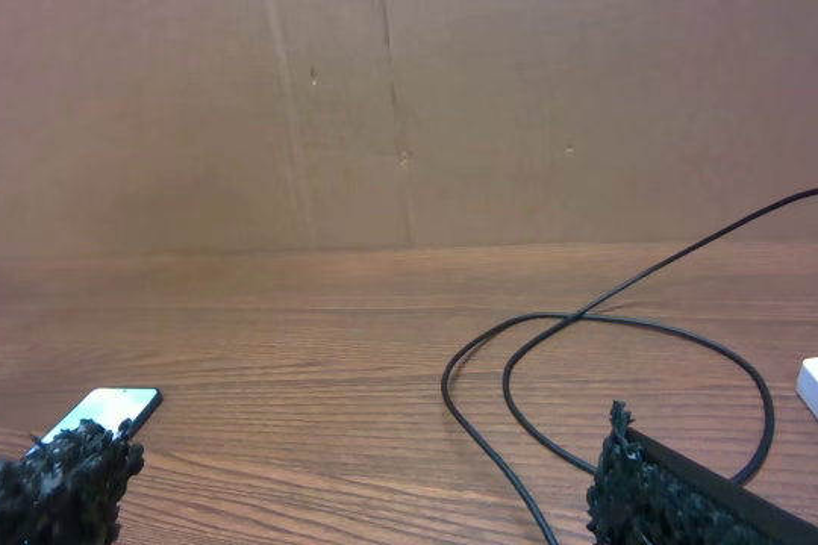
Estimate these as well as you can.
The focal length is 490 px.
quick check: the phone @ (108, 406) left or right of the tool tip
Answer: Left.
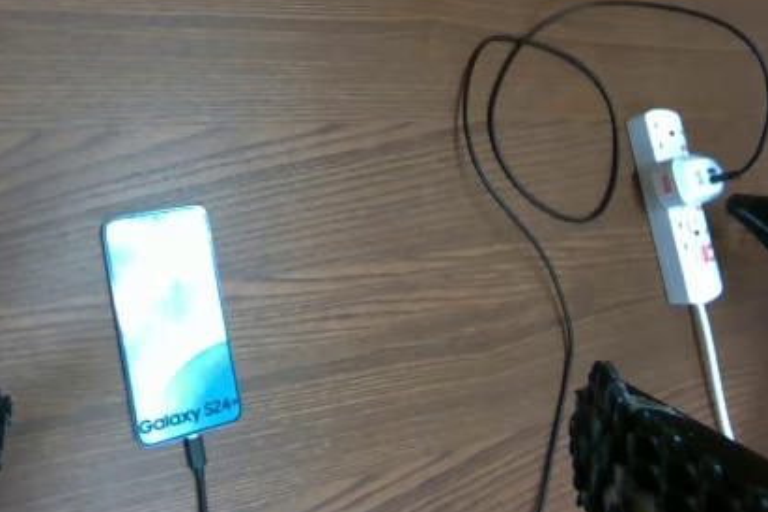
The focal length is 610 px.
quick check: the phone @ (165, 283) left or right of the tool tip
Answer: Left.
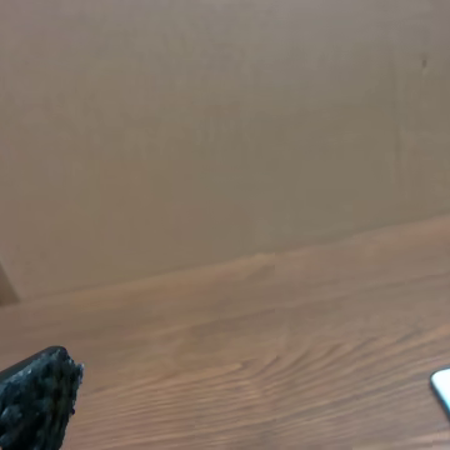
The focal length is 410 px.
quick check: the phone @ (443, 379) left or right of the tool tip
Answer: Right.
